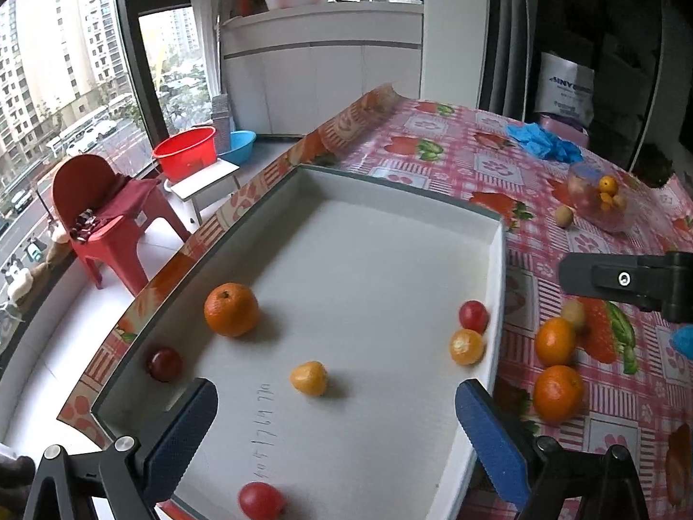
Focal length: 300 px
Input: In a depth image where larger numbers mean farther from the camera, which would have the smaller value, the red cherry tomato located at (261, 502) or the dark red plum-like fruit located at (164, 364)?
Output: the red cherry tomato
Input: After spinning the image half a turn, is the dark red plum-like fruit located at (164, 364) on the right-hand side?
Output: yes
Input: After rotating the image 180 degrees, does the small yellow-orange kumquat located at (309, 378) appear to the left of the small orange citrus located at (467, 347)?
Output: no
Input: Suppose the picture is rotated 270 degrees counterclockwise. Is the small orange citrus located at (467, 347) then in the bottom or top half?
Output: bottom
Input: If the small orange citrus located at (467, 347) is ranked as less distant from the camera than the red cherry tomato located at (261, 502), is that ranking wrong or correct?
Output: wrong
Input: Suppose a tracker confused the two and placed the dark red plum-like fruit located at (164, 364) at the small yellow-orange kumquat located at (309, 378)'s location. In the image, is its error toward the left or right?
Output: right
